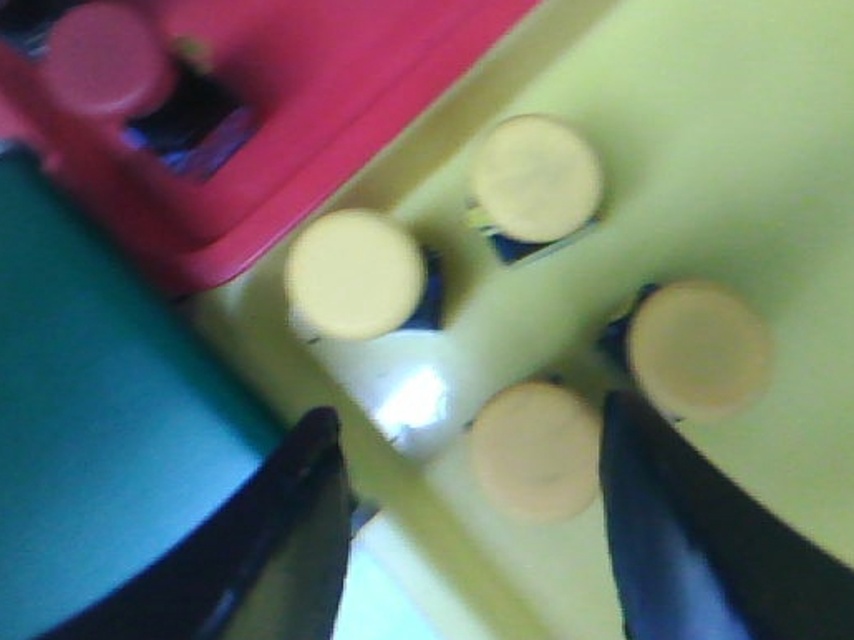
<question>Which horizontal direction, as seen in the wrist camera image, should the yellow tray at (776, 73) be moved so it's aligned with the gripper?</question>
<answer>left</answer>
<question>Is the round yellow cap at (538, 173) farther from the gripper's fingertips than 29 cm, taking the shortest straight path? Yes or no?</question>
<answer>No.</answer>
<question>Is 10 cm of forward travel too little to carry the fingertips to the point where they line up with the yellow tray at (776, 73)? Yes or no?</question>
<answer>Yes.</answer>
